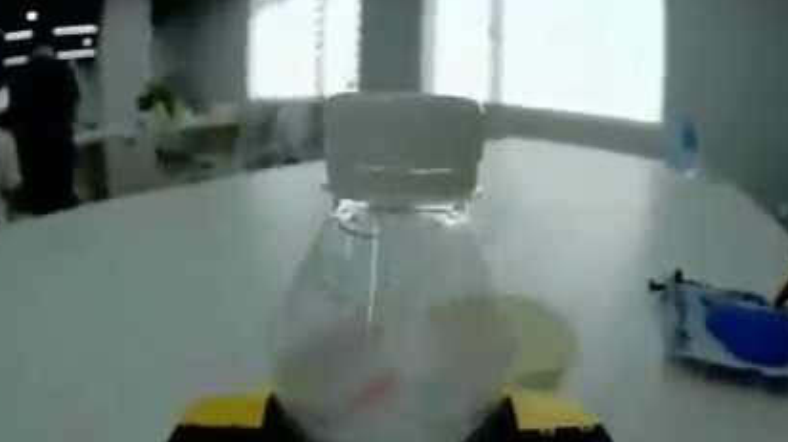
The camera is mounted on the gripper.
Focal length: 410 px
For this image, determine the depth of the white cap.
A: 7.1 cm
B: 23.6 cm
C: 13.0 cm
A
How much is the width of the white cap?
A: 3.5 cm
B: 10.8 cm
C: 6.1 cm
D: 2.0 cm
D
What's the real length of the white cap, longest dimension?
A: 1.1 cm
B: 3.0 cm
C: 5.0 cm
D: 1.8 cm
B
